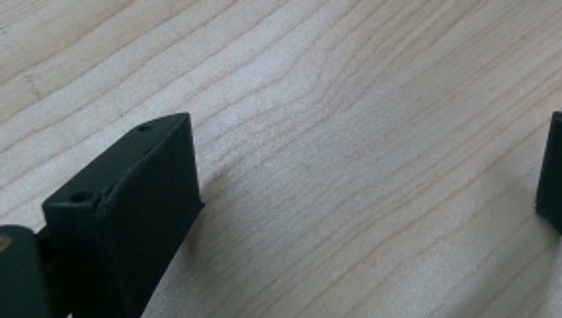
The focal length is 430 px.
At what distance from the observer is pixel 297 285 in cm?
9.5

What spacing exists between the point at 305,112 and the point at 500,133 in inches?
2.00

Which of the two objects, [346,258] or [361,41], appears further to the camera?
[361,41]

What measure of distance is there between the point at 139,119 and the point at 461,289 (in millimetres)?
89

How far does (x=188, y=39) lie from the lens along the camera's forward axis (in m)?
0.124

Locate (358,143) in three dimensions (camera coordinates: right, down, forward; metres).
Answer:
(0.020, -0.004, 0.106)

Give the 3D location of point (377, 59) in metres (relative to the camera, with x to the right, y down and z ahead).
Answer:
(0.027, -0.028, 0.115)

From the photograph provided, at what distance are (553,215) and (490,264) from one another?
17 millimetres

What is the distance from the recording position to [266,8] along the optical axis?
126 millimetres

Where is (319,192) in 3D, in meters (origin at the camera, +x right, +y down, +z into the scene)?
(0.009, 0.008, 0.103)

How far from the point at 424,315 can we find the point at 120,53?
0.105 m

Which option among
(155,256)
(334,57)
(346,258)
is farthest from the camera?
(334,57)

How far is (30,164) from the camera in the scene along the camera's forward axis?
4.51 inches

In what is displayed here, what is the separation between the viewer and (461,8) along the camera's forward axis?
4.64 inches

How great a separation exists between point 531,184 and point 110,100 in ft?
0.364

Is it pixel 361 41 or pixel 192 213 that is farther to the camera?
pixel 361 41

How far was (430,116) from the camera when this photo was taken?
4.19 inches

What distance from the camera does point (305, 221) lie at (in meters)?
0.101

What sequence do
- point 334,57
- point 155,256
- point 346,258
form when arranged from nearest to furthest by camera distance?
1. point 155,256
2. point 346,258
3. point 334,57

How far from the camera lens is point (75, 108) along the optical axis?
0.120 meters

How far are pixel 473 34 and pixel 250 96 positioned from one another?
6.6 centimetres

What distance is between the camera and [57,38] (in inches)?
5.11

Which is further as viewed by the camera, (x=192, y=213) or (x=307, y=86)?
(x=307, y=86)
